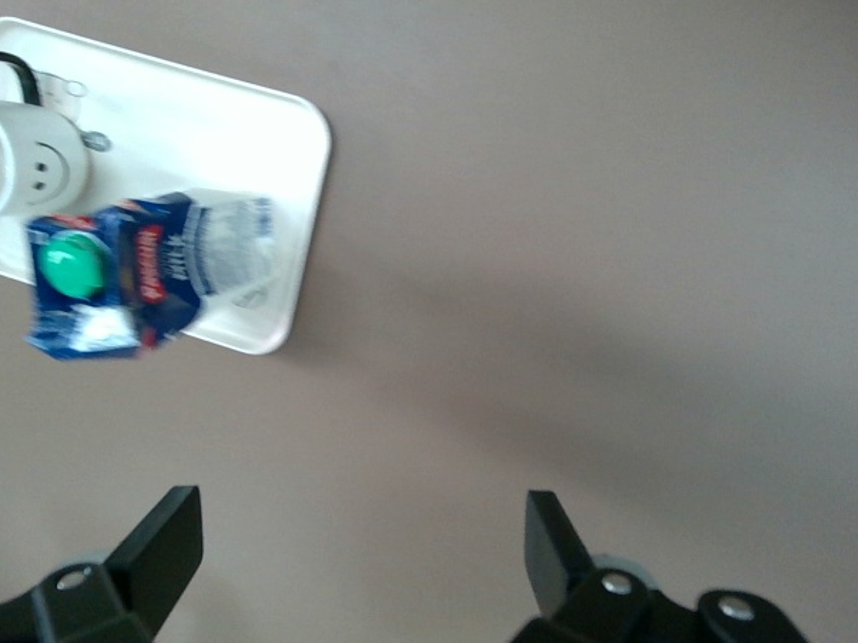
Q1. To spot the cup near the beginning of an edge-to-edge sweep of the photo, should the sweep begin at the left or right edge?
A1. Left.

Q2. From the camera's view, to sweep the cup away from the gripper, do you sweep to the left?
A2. Yes.

